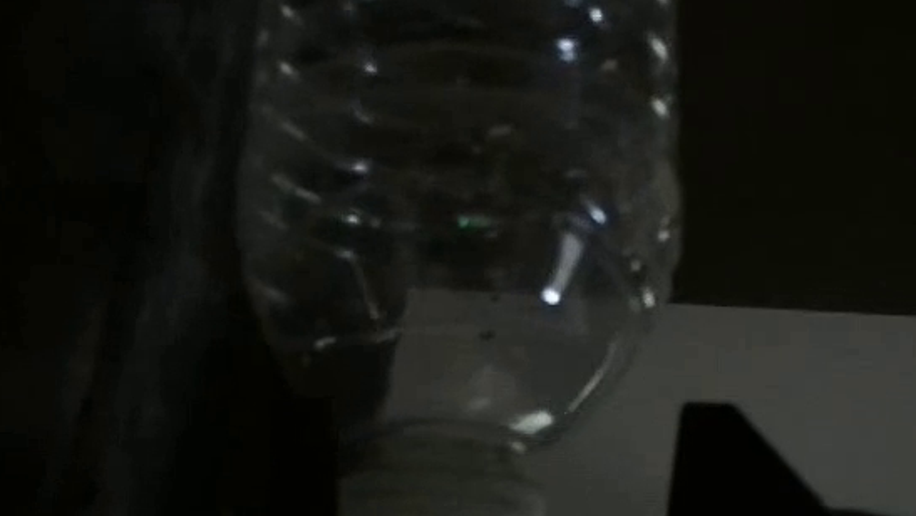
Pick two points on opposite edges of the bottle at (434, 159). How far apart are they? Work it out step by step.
True size ≈ 5.9 cm
Endpoints: (243, 159), (670, 159)
Size in the image = 670 - 243 = 427 px
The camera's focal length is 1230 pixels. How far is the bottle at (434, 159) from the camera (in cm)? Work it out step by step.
Distance = focal length · true size / size in the image = 1230 · 5.9 / 427 = 17.0 cm
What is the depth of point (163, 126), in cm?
26.8
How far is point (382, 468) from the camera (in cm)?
16.1
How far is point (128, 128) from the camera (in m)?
0.254
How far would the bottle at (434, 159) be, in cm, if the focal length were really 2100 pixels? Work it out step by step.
Distance = focal length · true size / size in the image = 2100 · 5.9 / 427 = 29.0 cm
